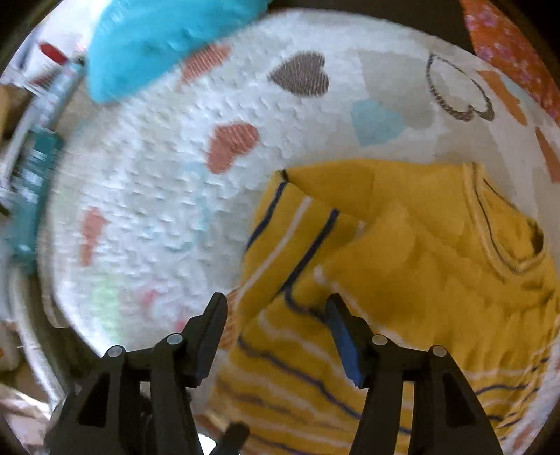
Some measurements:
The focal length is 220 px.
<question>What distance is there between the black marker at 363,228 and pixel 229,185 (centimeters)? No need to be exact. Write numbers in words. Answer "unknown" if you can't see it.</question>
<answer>unknown</answer>
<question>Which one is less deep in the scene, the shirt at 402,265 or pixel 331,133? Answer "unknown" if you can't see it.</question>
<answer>the shirt at 402,265</answer>
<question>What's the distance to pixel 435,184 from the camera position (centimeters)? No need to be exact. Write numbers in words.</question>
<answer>twelve centimetres</answer>
